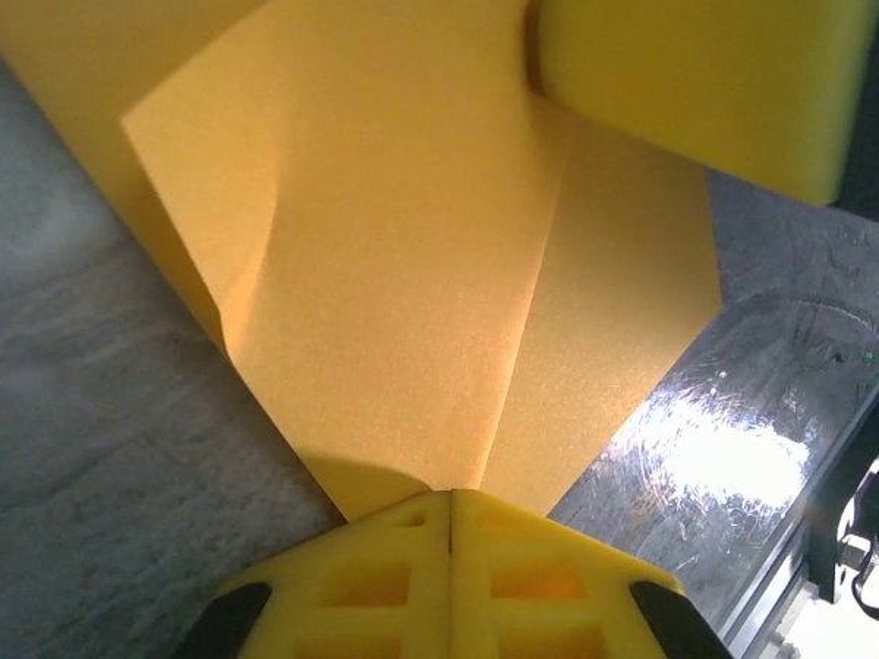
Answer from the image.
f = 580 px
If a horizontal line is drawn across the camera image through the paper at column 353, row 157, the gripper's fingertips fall below it.
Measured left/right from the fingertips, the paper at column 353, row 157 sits 1.1 centimeters to the left.
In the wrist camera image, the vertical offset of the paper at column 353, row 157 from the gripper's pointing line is 5.9 centimeters up.
